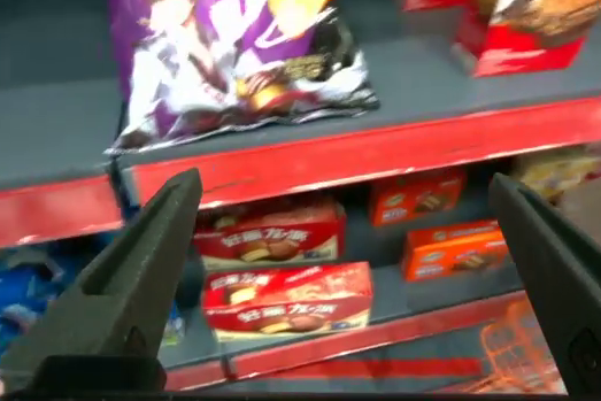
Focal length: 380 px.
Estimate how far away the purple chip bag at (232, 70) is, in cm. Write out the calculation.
Real size ≈ 17.4 cm
Endpoints: (120, 70), (366, 70)
Apparent size = 366 - 120 = 246 px
Depth = focal length · real size / apparent size = 380 · 17.4 / 246 = 26.9 cm
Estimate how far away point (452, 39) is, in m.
0.40
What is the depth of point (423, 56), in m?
0.38
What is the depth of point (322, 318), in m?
0.60
